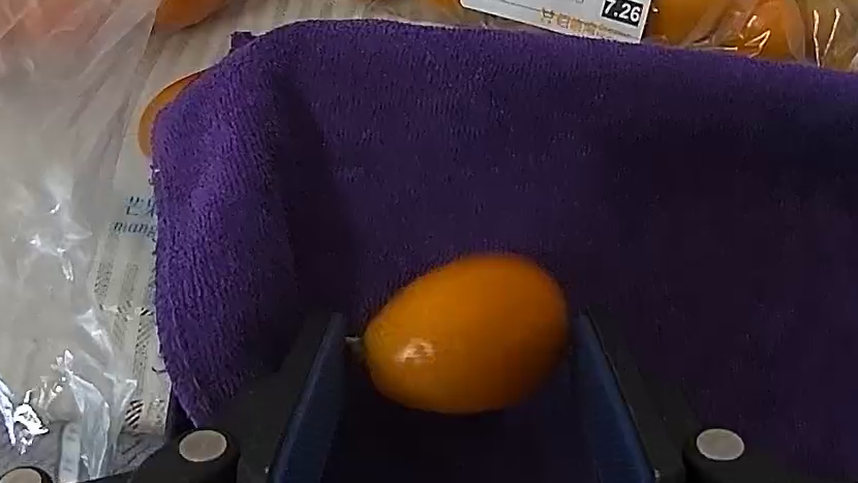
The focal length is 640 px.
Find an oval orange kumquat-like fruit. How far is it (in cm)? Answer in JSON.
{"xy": [466, 348], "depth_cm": 10.3}
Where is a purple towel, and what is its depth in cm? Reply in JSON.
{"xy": [730, 190], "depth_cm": 16.3}
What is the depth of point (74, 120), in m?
0.132
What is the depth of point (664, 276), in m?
0.153
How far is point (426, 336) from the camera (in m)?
0.103
